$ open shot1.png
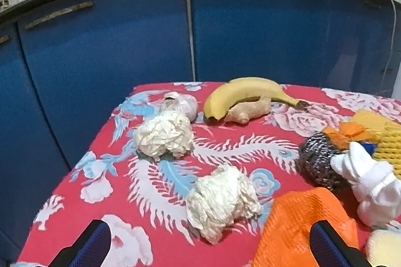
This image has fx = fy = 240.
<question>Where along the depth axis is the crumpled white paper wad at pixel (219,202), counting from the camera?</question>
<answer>17.4 cm</answer>
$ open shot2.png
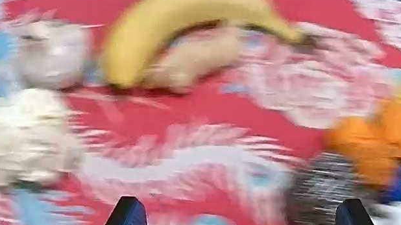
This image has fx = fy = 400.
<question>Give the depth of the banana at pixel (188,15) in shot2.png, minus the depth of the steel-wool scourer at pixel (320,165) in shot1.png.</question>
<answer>7.3 cm</answer>
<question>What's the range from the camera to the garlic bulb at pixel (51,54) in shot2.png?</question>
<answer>23.0 cm</answer>
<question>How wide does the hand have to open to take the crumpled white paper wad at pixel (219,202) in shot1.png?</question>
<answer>6.2 cm</answer>
